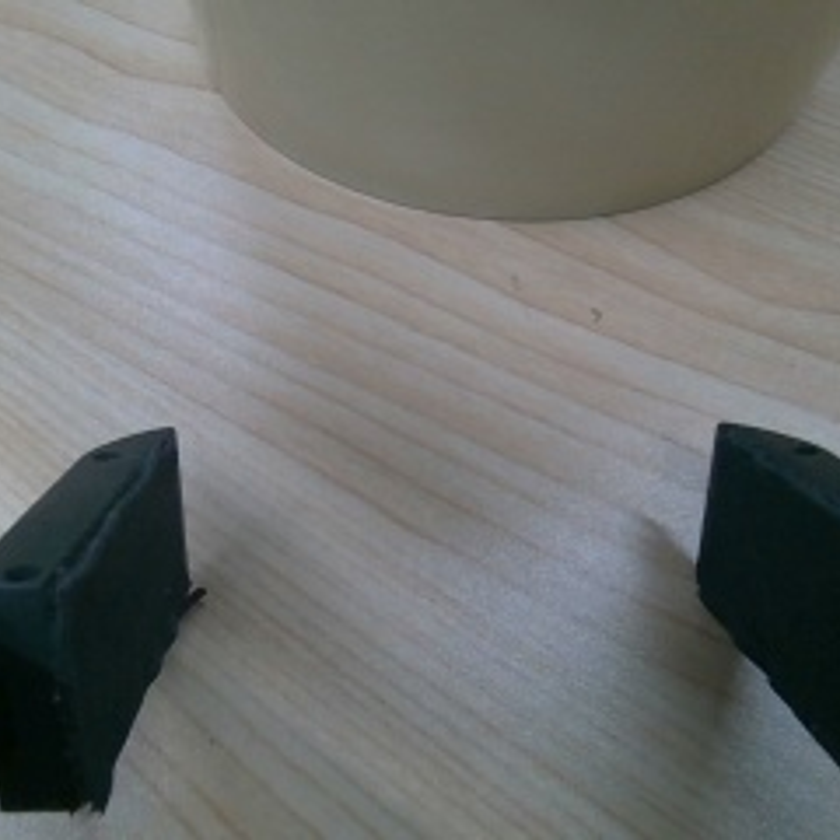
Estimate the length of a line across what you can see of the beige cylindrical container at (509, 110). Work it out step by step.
Real span ≈ 10.6 cm
Edges: (232, 108), (796, 108)
Apparent span = 796 - 232 = 564 px
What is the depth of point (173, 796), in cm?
9.1
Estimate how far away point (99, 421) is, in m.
0.118
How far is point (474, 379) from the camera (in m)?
0.121
